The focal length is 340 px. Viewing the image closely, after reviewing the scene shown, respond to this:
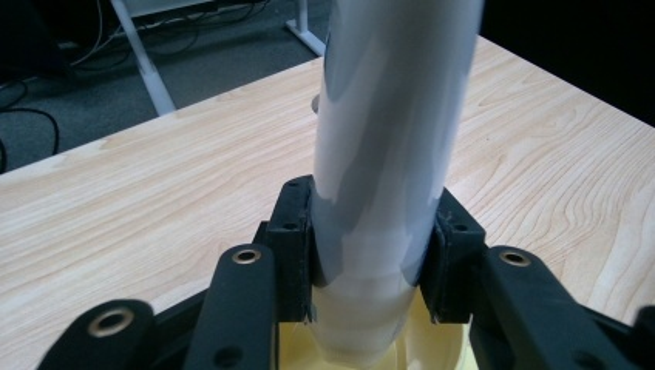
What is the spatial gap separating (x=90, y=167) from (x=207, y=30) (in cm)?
166.4

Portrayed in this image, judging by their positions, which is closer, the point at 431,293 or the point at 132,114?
the point at 431,293

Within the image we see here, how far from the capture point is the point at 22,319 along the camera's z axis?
21.9 cm

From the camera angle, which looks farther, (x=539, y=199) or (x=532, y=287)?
(x=539, y=199)

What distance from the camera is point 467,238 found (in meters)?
0.076

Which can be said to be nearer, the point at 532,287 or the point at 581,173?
the point at 532,287

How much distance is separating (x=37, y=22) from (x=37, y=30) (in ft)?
0.103

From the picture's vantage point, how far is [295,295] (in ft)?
0.259

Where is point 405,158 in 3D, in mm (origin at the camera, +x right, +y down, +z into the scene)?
(14, -5, 61)

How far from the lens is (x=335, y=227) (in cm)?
7.3

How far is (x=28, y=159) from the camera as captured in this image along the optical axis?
1.164 m

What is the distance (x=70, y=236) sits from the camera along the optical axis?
0.842 ft

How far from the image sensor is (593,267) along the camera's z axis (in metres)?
0.246

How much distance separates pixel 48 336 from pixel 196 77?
4.677 feet

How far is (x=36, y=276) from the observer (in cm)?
23.7

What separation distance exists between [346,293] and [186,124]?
1.011 feet

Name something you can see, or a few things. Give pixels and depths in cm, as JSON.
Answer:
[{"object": "white tube", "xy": [394, 139], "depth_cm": 5.9}]

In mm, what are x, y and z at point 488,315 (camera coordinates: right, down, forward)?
(34, 28, 70)
